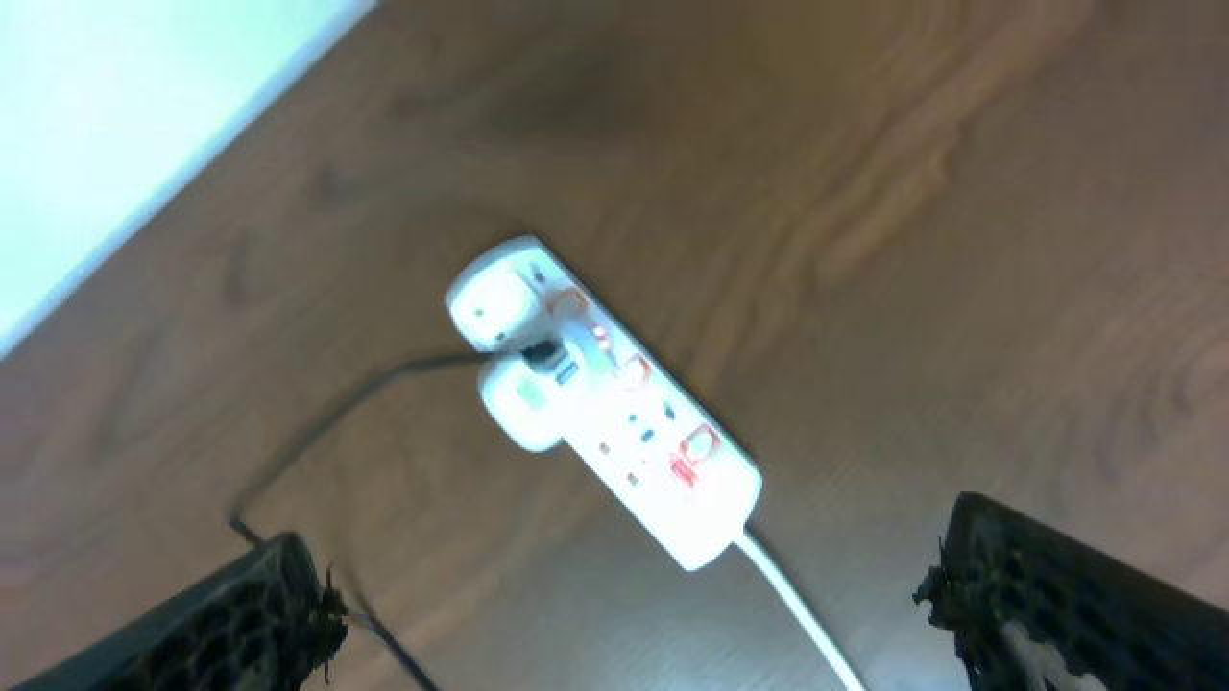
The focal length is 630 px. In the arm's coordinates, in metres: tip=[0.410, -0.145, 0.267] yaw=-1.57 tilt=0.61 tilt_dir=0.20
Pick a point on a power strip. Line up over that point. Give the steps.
Power strip: at (605, 402)
Where the gripper would land: (672, 484)
Gap right in the image ≈ -0.036 m
Gap up in the image ≈ 0.045 m
Image right, in the arm's axes = (cos(yaw), sin(yaw)) = (cos(-1.57), sin(-1.57)) = (0.001, -1.000)
Image up, in the arm's axes = (-sin(yaw), cos(yaw)) = (1.000, 0.001)
Move = gap right × image right + gap up × image up = -0.036 × (0.001, -1.000) + 0.045 × (1.000, 0.001) = (0.045, 0.036) m
Target = tip + move = (0.410, -0.145) + (0.045, 0.036) = (0.455, -0.109) m
Distance to move = √(0.045² + 0.036²) = 0.058 m
Already lined up (within 0.02 m)? 0.058 ≥ 0.02, so no
